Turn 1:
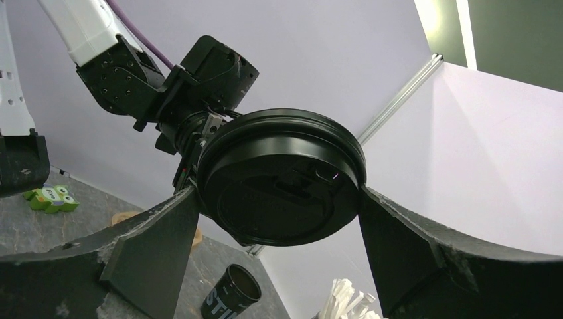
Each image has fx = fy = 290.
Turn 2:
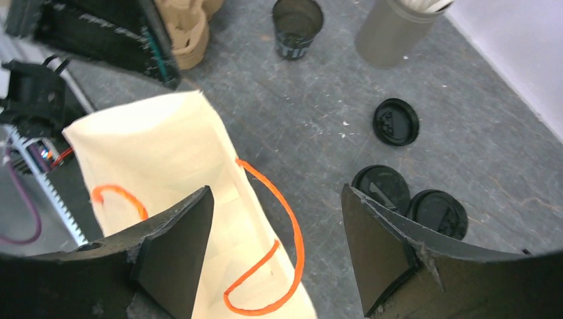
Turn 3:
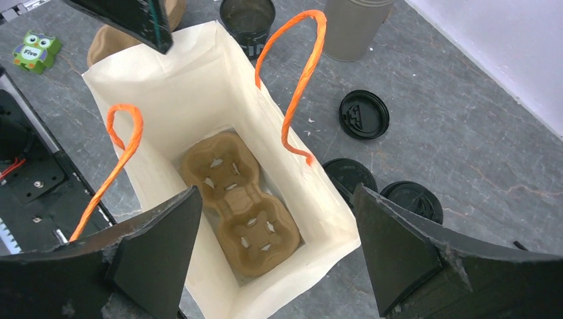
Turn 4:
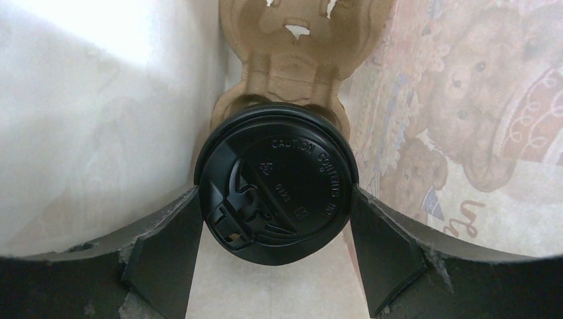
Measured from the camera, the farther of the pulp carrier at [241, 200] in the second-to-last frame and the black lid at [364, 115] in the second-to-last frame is the black lid.
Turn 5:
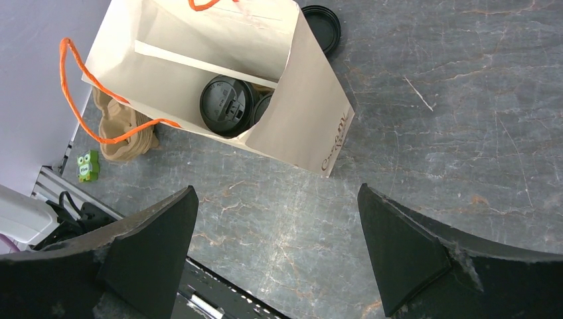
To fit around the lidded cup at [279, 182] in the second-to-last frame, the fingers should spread 7 centimetres.
